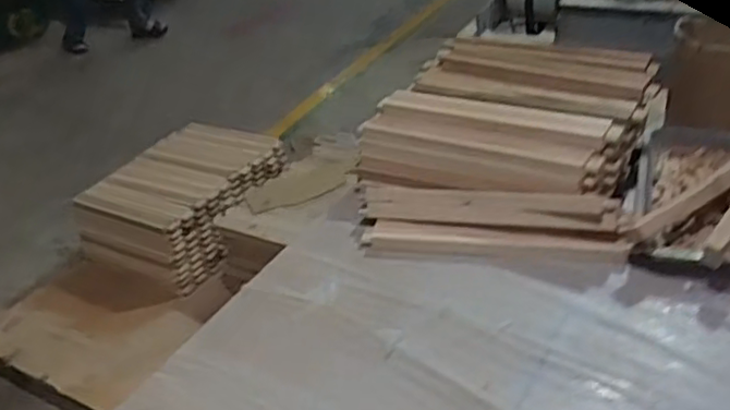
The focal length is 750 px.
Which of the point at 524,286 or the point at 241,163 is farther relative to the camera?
the point at 241,163

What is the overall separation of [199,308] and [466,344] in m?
1.395

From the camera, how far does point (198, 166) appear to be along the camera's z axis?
243.6cm

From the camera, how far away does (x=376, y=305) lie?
3.557 feet

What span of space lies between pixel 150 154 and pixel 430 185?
1464 mm

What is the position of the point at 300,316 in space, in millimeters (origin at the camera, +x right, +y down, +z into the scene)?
(-94, 161, 1083)

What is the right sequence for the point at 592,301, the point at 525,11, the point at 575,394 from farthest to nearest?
the point at 525,11, the point at 592,301, the point at 575,394

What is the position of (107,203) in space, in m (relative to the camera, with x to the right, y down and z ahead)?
(-0.793, -0.005, 2.306)

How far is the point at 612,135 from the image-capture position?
115.1 centimetres

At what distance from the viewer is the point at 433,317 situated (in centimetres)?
105.6

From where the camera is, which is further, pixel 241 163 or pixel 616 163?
pixel 241 163

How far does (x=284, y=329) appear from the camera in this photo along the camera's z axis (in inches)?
42.03

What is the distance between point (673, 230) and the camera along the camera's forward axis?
1107 millimetres

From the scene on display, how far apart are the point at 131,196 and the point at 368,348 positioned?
4.912 feet

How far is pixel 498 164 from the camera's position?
1199mm

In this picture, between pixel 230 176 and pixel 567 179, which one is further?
pixel 230 176

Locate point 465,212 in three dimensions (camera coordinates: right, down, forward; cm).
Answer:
(15.9, 1.1, 118.3)

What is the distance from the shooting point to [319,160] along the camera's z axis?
2.306 metres

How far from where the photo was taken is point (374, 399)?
940 mm

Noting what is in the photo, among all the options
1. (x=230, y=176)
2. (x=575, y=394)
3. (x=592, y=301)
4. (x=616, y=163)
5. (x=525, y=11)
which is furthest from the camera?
(x=230, y=176)

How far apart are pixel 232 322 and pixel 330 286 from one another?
15.3cm

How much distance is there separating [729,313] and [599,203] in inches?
9.15

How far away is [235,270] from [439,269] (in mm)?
1163
